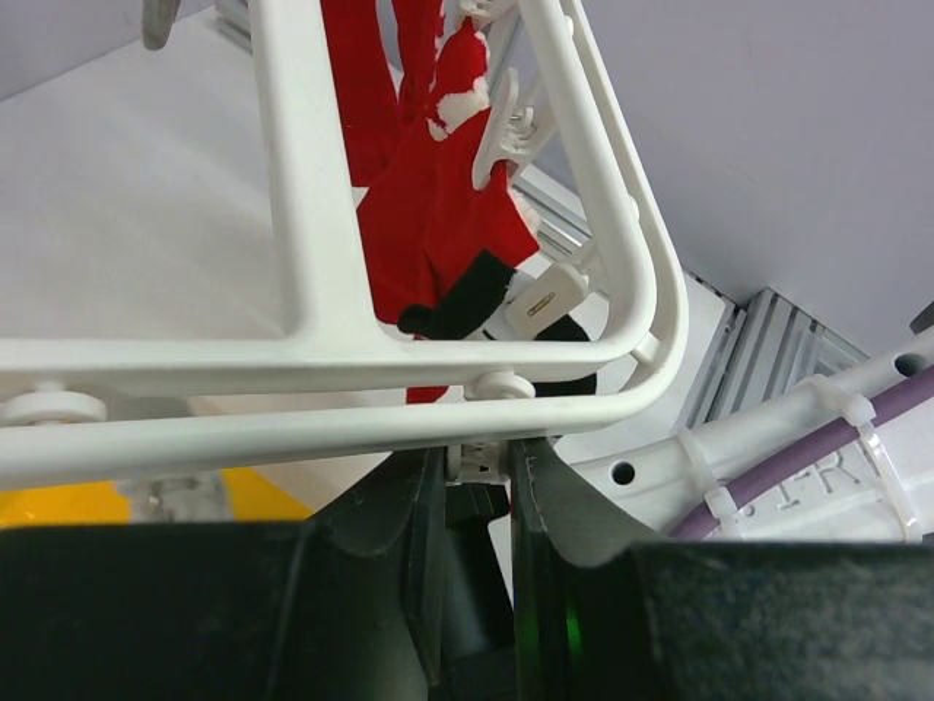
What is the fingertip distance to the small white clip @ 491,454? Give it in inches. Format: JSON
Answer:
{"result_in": 0.9}
